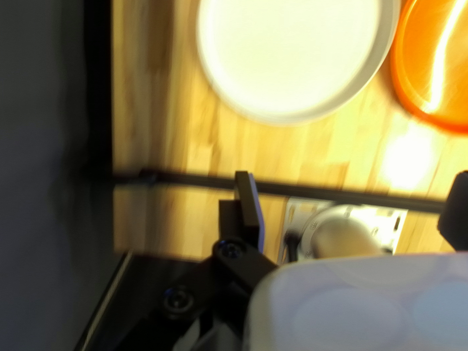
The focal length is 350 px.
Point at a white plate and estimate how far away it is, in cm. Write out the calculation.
Position in the image: (293, 53)
Edges: (201, 62), (382, 62)
Size in pixels = 382 - 201 = 181 px
Real size: about 23.5 cm
Depth = focal length * real size / size in pixels = 350 * 23.5 / 181 = 45.4 cm
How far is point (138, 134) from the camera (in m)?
0.53
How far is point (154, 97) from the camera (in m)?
0.51
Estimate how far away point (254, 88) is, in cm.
49.2
